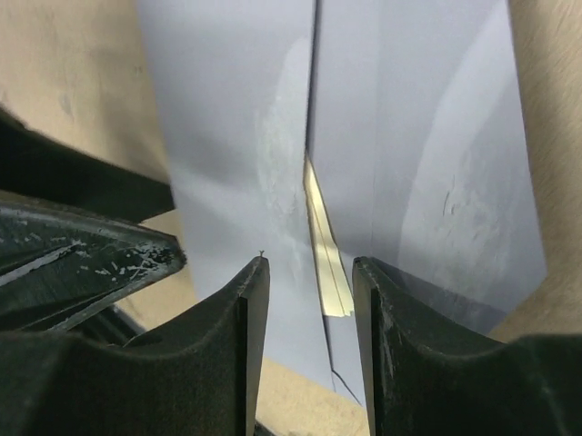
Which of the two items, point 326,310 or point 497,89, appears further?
point 326,310

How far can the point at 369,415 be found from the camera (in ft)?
0.348

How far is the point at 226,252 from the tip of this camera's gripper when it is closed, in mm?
72

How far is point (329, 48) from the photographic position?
0.125m

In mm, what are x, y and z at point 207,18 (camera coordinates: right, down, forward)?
(-32, -77, 154)

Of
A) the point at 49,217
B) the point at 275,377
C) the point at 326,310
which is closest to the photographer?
the point at 49,217

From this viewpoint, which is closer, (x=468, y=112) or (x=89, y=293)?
(x=468, y=112)

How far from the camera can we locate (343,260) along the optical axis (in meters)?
0.157

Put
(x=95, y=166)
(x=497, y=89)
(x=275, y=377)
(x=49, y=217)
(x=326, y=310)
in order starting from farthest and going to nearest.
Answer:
(x=275, y=377) > (x=95, y=166) > (x=326, y=310) > (x=49, y=217) > (x=497, y=89)

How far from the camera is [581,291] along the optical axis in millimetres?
102

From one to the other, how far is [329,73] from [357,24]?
0.017 metres

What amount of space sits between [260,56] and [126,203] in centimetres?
11.2

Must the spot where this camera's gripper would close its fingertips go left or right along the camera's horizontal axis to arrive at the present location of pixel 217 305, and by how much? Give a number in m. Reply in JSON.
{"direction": "left", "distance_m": 0.027}

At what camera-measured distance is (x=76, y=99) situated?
0.829 feet

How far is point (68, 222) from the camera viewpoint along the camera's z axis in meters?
0.128

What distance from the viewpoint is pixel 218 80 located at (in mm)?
162

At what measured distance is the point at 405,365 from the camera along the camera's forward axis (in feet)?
0.224

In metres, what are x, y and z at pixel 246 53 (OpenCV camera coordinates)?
(-0.016, -0.061, 0.147)

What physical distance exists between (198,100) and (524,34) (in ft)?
0.421

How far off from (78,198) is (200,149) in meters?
0.070

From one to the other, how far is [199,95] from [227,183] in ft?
0.132

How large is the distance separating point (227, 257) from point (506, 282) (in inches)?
5.29

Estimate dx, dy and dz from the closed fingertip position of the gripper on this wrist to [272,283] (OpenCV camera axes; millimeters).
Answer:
(-16, 4, 44)

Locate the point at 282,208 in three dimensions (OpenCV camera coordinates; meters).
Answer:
(-0.003, -0.004, 0.167)

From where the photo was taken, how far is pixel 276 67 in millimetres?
140

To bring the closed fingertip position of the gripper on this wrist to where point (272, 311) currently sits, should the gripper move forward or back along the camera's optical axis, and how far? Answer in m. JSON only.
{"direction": "forward", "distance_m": 0.053}

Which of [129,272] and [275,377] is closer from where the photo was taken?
[129,272]
